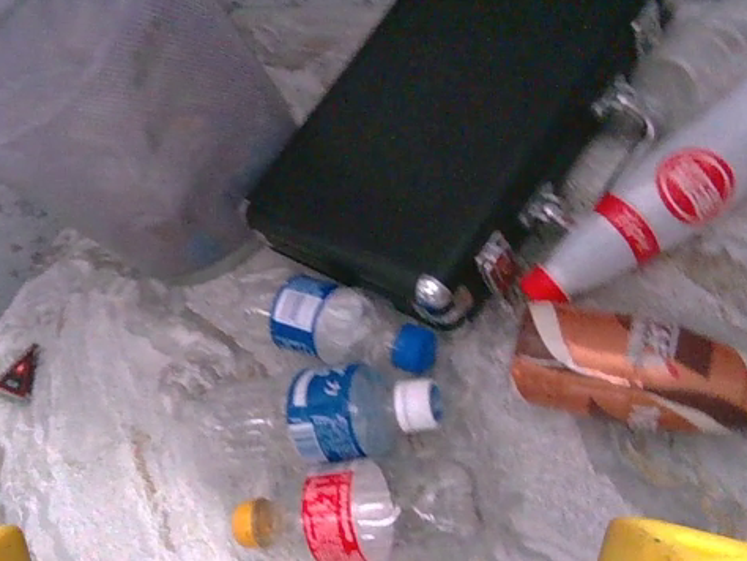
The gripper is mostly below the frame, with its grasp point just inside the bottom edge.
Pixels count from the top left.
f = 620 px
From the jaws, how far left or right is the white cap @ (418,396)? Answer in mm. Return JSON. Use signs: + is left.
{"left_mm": -64}

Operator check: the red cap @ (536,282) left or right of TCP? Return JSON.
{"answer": "right"}

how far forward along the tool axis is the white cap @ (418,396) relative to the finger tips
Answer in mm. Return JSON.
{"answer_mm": 241}

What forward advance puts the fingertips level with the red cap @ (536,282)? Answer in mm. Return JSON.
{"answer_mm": 283}

